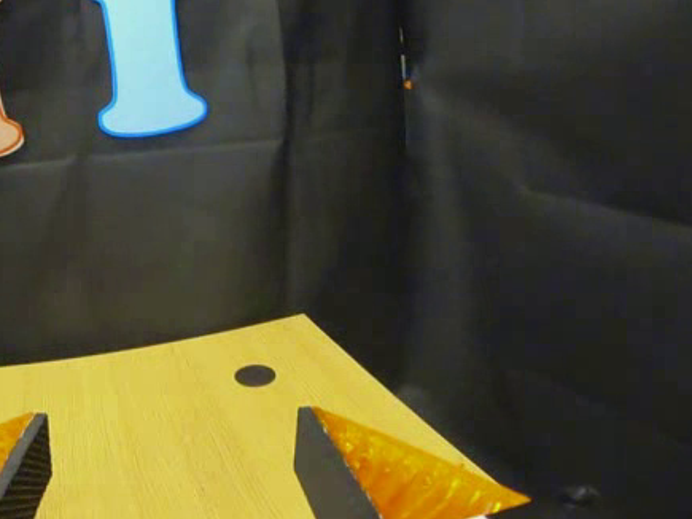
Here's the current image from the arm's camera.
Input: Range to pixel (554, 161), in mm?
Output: about 881 mm
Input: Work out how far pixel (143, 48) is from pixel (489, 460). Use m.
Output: about 1.150 m
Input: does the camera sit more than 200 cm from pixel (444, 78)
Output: no
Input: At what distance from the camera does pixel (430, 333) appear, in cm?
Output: about 116.6 cm
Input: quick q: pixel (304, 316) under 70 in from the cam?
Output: yes
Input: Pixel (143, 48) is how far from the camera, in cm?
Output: about 69.8 cm
